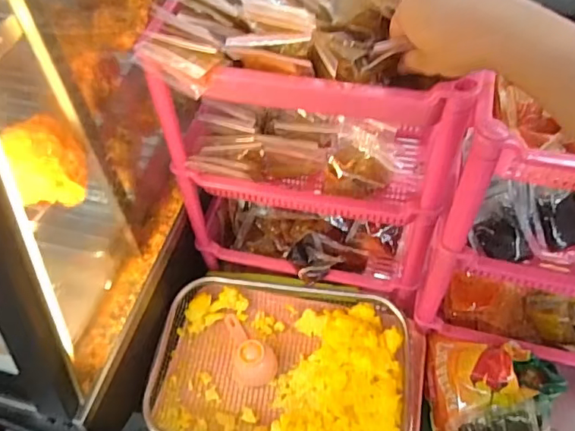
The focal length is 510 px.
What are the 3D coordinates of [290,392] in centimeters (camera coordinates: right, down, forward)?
(0.3, 21.3, 60.3)

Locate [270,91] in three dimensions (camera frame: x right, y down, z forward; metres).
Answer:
(-0.022, -0.155, 0.665)

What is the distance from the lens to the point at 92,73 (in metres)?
0.470

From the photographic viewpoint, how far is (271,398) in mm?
602

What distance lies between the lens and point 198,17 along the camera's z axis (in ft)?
1.558

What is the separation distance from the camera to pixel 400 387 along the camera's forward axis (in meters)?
0.568

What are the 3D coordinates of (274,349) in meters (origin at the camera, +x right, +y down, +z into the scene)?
(-0.016, 0.172, 0.644)

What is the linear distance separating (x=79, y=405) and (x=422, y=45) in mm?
436

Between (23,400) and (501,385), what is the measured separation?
18.99 inches

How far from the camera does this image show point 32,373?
435mm

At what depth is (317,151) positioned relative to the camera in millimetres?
573

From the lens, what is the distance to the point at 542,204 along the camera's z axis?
56.9 cm

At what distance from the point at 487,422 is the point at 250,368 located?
267 millimetres

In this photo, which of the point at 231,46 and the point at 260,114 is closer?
the point at 231,46

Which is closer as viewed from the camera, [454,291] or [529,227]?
[529,227]

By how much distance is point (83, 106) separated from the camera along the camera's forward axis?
1.458ft

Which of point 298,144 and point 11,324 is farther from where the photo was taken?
point 298,144

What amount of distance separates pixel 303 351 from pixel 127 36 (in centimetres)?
41.1

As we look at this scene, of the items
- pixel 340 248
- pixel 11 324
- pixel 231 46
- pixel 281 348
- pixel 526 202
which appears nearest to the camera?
pixel 11 324

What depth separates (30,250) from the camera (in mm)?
374

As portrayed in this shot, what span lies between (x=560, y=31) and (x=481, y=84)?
3.51 inches

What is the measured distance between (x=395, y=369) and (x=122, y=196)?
1.182ft

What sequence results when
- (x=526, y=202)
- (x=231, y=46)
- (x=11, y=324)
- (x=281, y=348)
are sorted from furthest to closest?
(x=281, y=348)
(x=526, y=202)
(x=231, y=46)
(x=11, y=324)
